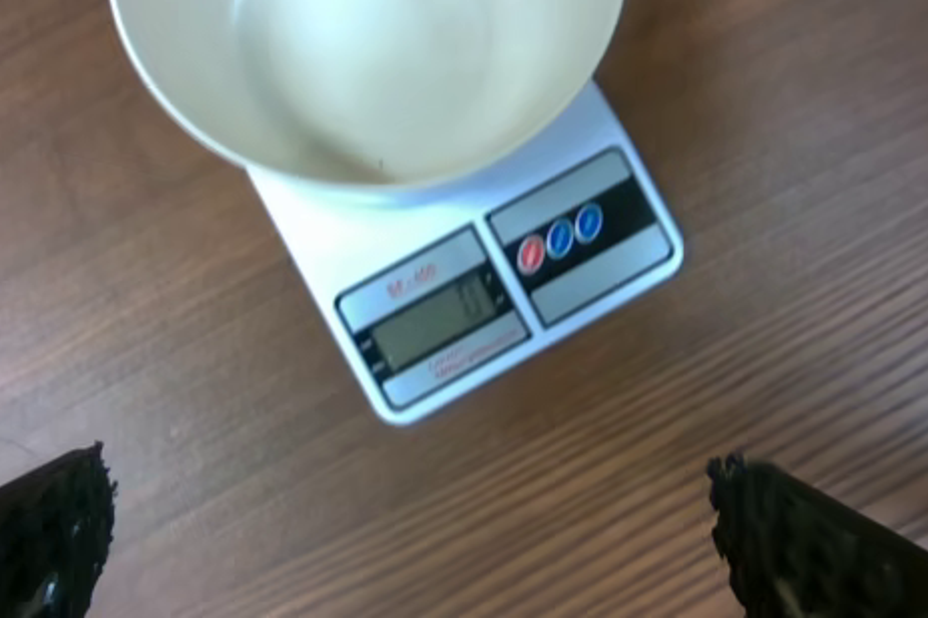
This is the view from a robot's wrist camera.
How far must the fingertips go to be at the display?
0.182 metres
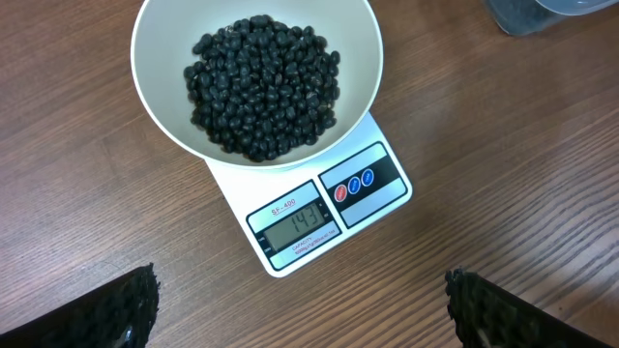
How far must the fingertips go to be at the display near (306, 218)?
0.184 metres
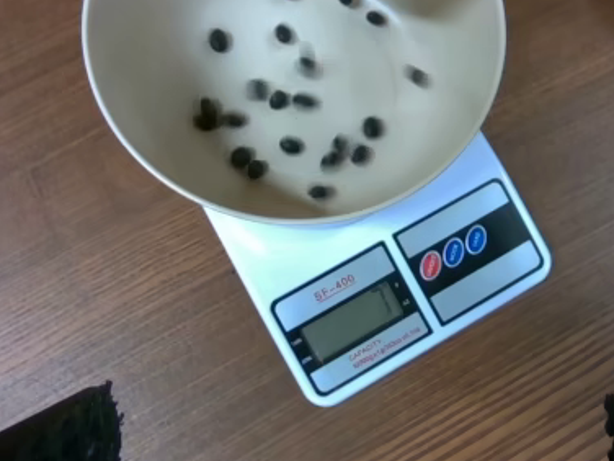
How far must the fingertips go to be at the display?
0.181 metres
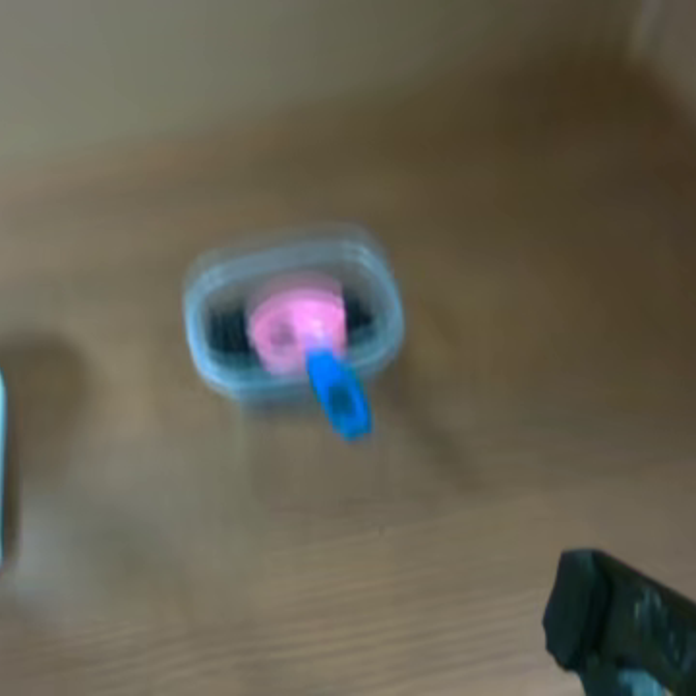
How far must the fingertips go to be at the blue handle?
0.328 metres
